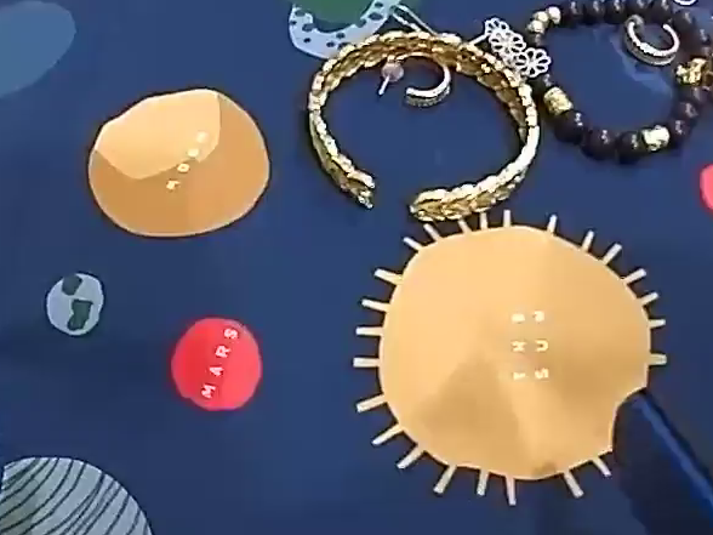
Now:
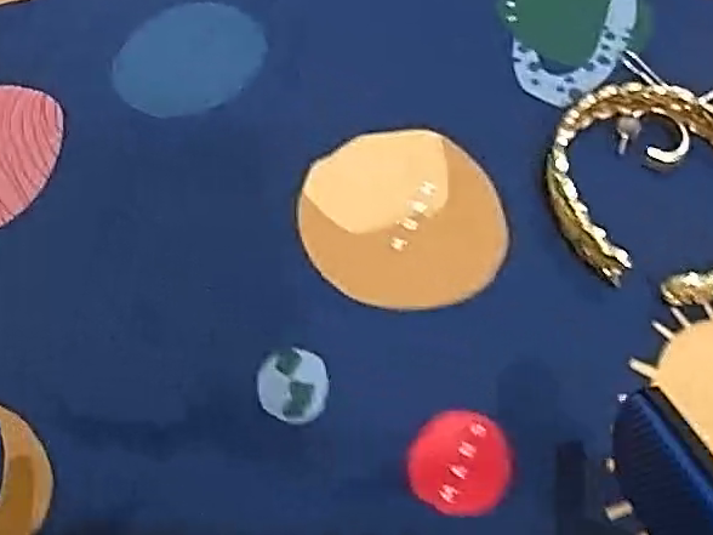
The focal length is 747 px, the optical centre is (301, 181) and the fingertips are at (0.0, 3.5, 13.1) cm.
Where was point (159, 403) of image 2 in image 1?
out of view
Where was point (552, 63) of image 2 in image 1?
[325, 23]
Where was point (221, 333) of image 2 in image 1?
[20, 266]
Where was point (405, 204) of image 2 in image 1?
[181, 151]
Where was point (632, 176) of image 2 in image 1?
[392, 113]
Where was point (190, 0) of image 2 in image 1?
[18, 0]
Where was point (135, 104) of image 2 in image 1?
out of view
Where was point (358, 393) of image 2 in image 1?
[128, 307]
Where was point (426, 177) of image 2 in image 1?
[201, 128]
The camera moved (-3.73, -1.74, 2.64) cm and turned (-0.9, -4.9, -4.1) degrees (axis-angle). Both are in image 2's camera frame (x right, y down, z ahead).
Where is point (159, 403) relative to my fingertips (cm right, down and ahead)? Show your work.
Same point in image 1: out of view, so can't triangulate
Depth by eye ≈ 14.1 cm
Right of the camera ≈ -2.8 cm
Down from the camera ≈ 4.4 cm
From the fingertips = (right, down, depth) − fingertips = (-2.8, 4.4, 14.1) − (0.0, 3.5, 13.1) = (-2.8, 0.9, 1.0) cm
Is that point where the fingertips would close? maybe
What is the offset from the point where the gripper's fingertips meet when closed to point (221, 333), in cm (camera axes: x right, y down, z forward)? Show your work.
Same point in image 1: (20, 266)
Lens distortion: too large to triangulate
Depth by eye ≈ 14.9 cm
Right of the camera = (x − centre x) × depth ÷ focal length = (221 − 301) × 14.9 ÷ 747 = -1.6 cm
Down from the camera = (y − centre y) × depth ÷ focal length = (333 − 181) × 14.9 ÷ 747 = 3.0 cm
From the fingertips = (right, down, depth) − fingertips = (-1.6, 3.0, 14.9) − (0.0, 3.5, 13.1) = (-1.6, -0.5, 1.8) cm
Is that point where the fingertips would close? no
